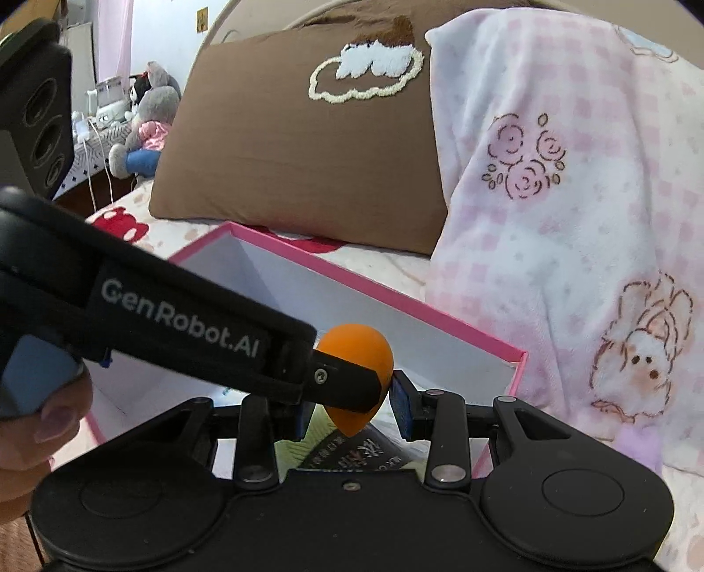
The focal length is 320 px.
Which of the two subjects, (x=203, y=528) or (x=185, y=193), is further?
(x=185, y=193)

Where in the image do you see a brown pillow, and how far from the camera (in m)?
[299, 145], 0.365 m

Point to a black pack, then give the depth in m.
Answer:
(352, 458), 0.151 m

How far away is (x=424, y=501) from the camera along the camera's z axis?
5.0cm

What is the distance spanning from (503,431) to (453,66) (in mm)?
298

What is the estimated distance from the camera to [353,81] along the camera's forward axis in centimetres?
30.9

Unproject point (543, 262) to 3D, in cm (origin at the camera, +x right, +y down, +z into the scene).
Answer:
(14.3, -3.2, 21.2)

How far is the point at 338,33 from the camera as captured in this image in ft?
1.048

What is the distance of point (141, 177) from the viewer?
0.873m

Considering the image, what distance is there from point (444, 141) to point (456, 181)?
4.0 cm

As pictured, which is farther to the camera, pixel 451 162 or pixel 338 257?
pixel 338 257

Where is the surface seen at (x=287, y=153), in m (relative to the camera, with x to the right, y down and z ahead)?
(-0.079, -0.190, 0.375)

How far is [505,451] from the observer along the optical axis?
70 mm

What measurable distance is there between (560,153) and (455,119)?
0.333 feet

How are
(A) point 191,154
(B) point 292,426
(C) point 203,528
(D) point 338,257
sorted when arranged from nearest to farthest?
(C) point 203,528 → (B) point 292,426 → (D) point 338,257 → (A) point 191,154

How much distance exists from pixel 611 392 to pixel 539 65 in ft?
0.872

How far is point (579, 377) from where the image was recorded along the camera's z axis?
203 millimetres

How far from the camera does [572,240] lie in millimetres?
200

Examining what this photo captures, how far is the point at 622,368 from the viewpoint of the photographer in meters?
0.182
